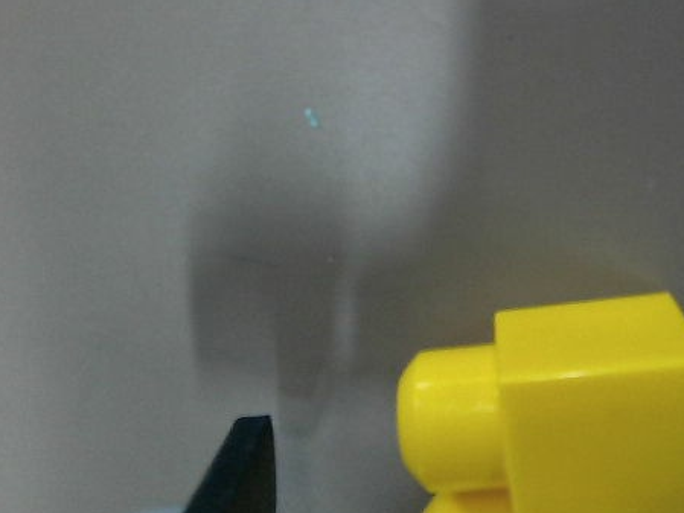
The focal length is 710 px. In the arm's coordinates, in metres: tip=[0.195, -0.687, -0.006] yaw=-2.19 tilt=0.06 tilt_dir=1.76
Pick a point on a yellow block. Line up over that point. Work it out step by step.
Yellow block: at (582, 417)
Where the gripper would land: (491, 423)
Gap right in the image: about 0.015 m
Gap up in the image: about 0.019 m
Image right, in the arm's axes = (cos(yaw), sin(yaw)) = (cos(-2.19), sin(-2.19)) = (-0.580, -0.814)
Image up, in the arm's axes = (-sin(yaw), cos(yaw)) = (0.814, -0.580)
Move = gap right * image right + gap up * image up = 0.015 * (-0.580, -0.814) + 0.019 * (0.814, -0.580) = (0.007, -0.023) m
Goal = tip + move = (0.195, -0.687) + (0.007, -0.023) = (0.202, -0.710) m
Distance to move = sqrt(0.007^2 + (-0.023)^2) = 0.024 m
Already lined up (within 0.02 m)? 0.024 >= 0.02, so no
